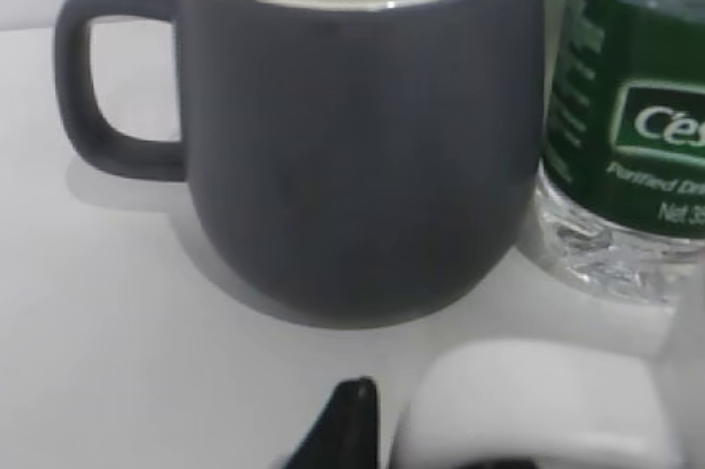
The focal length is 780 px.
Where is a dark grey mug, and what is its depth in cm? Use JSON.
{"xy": [356, 112], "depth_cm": 14.9}
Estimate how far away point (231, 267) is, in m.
0.191
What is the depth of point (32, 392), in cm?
17.7
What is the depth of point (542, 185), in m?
0.199
